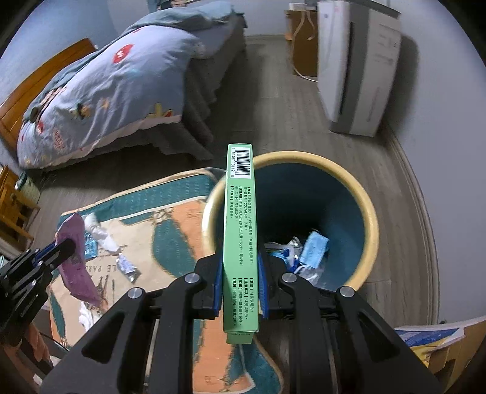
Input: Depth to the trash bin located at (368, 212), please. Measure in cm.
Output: 23.1 cm.
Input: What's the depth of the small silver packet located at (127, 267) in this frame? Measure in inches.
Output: The camera is 10.3 in from the small silver packet located at (127, 267).
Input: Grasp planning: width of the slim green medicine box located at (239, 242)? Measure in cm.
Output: That'd be about 1.9 cm.
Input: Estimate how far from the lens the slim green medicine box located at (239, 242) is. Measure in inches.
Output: I'd say 3.9 in.
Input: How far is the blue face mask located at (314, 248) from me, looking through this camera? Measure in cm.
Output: That's 37.2 cm.
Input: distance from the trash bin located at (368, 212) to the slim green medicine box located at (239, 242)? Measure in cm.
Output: Best guess: 23.3 cm.
